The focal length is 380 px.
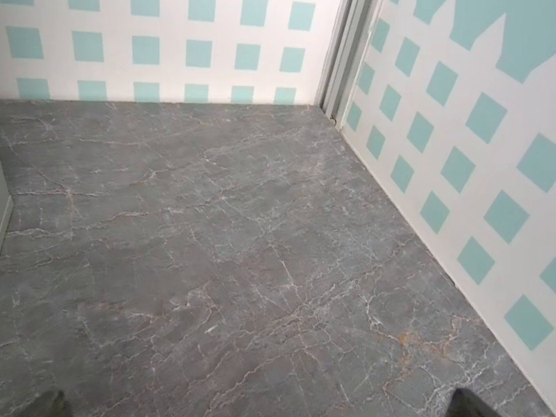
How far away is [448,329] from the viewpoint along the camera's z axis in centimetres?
27.6

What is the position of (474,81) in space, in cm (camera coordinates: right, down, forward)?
(16.8, -10.3, 33.9)

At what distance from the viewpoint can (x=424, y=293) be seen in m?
0.296

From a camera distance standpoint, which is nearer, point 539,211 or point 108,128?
point 539,211

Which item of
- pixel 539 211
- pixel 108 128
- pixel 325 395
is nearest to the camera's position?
pixel 325 395

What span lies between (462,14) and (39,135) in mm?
390

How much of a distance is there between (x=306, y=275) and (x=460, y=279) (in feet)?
0.571

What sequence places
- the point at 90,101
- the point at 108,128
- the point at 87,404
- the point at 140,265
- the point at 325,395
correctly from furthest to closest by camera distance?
the point at 90,101 > the point at 108,128 > the point at 140,265 > the point at 325,395 > the point at 87,404

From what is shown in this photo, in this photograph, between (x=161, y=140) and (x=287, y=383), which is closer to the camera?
(x=287, y=383)

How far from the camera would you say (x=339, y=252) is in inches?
12.11

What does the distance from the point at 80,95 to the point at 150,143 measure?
0.140 metres

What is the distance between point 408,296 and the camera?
11.41 inches

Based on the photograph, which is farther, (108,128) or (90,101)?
(90,101)

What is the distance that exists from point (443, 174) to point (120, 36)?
14.23 inches

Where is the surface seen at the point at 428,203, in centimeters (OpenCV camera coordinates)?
(15.2, -0.6, 40.1)

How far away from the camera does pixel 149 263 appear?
0.260 m

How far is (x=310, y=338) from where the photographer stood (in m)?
0.246

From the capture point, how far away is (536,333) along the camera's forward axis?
307 millimetres

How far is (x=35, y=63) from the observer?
39.2cm

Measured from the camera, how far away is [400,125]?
0.430 m

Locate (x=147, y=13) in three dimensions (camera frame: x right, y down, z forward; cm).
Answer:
(-14.1, -19.6, 39.9)

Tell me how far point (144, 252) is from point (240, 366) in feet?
0.334

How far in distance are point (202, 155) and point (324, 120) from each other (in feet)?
0.561
